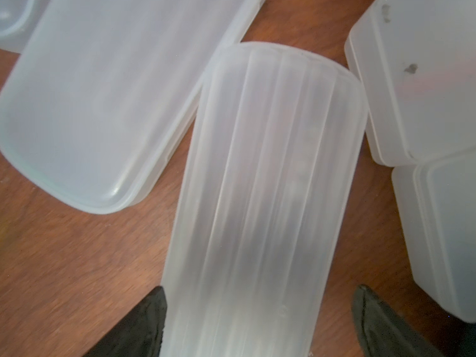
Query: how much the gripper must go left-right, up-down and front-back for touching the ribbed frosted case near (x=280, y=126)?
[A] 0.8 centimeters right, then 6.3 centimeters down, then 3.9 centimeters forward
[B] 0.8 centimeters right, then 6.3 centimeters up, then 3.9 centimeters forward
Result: B
